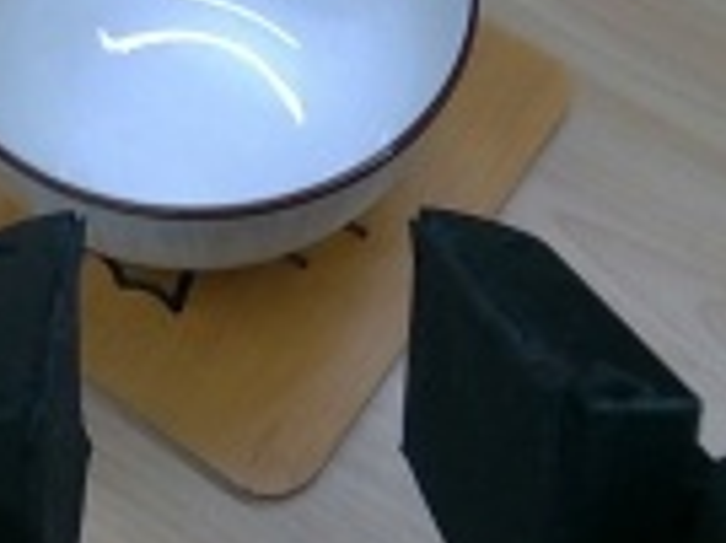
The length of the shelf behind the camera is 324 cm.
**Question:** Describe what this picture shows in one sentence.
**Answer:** A pale bowl with a dark rim sits on a wooden board on a light wood-grain surface, with two dark gripper fingers in the foreground.

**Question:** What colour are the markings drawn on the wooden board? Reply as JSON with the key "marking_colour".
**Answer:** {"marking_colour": "black"}

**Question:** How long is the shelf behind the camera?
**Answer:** The shelf behind the camera is 324 cm long.

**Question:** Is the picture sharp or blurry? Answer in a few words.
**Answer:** Somewhat blurry, low detail

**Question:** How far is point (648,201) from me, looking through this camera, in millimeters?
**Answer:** approximately 306 mm

